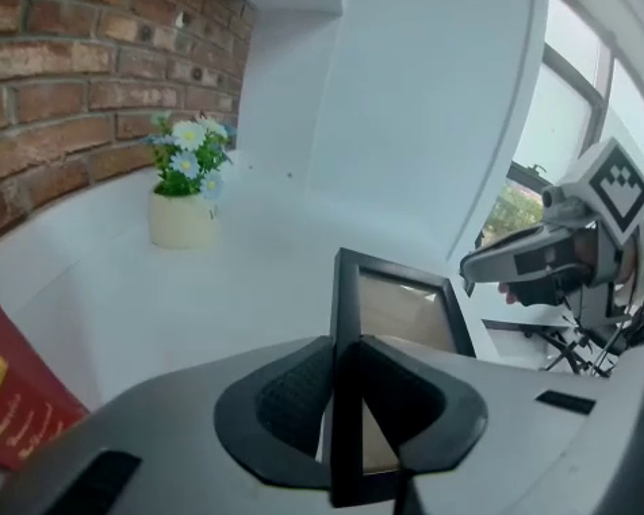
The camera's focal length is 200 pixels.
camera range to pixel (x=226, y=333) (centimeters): 18.4
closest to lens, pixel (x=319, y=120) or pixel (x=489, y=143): pixel (x=319, y=120)
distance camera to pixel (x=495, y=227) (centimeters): 109.6
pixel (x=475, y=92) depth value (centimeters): 52.0
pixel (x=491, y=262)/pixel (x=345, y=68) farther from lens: pixel (x=345, y=68)
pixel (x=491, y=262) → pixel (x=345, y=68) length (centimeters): 57.1
